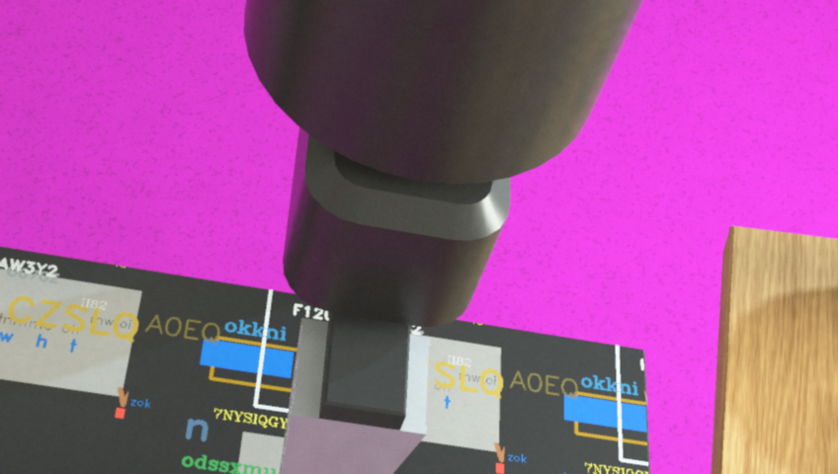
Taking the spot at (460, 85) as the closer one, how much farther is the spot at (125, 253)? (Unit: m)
1.462 metres.
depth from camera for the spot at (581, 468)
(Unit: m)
0.351 metres.
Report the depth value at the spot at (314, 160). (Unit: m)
0.239 metres.
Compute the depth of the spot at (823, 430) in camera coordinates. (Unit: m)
0.716 metres.
